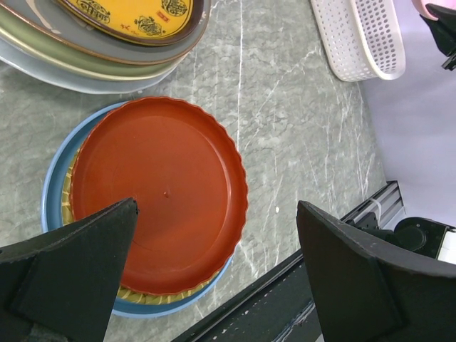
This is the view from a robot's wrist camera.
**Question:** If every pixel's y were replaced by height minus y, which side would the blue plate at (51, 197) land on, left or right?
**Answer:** left

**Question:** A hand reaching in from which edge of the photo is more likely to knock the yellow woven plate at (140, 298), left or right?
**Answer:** left

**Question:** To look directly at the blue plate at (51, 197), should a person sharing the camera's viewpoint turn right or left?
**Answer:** left

